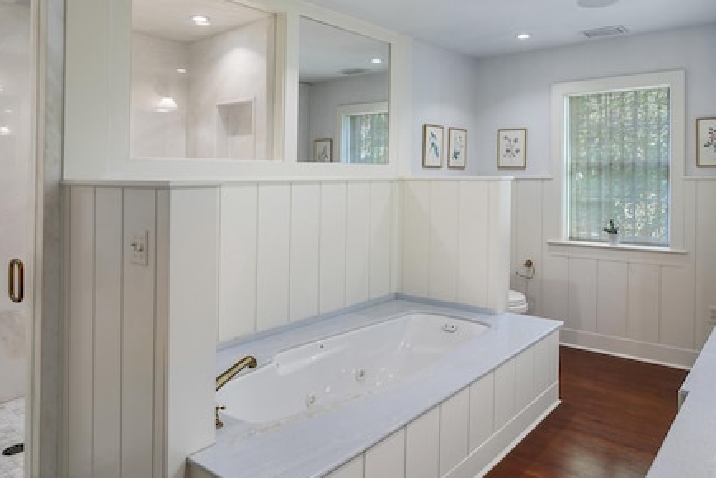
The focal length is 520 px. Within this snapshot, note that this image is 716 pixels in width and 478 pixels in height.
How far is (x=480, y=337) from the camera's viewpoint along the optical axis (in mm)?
3075

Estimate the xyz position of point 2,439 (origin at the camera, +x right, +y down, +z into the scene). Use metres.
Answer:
(-1.88, 1.06, 3.06)

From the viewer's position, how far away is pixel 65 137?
238cm

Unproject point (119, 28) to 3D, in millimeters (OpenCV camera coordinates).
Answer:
(-1091, -977, 2512)

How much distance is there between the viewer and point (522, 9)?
3334 millimetres

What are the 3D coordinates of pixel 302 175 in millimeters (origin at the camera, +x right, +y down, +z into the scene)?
(-340, -408, 3364)

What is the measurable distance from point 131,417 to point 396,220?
2451mm

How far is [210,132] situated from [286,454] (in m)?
1.90

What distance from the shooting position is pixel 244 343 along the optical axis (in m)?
3.06

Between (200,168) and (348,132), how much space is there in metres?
1.22

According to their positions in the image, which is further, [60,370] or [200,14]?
[200,14]

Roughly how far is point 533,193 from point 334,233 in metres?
2.00

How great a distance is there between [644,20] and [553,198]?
5.08 ft

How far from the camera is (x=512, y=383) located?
279 centimetres

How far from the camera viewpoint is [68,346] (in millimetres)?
2387

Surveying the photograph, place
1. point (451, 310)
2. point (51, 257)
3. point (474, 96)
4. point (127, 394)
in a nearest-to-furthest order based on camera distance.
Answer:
1. point (127, 394)
2. point (51, 257)
3. point (451, 310)
4. point (474, 96)

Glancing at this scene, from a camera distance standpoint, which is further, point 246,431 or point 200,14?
point 200,14

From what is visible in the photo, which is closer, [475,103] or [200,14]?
[200,14]

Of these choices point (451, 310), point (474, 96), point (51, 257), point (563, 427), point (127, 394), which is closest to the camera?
point (127, 394)

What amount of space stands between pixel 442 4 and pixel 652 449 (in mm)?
2898

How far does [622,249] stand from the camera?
3.98 m

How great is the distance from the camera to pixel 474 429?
249 cm

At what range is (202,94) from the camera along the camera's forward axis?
10.1 ft
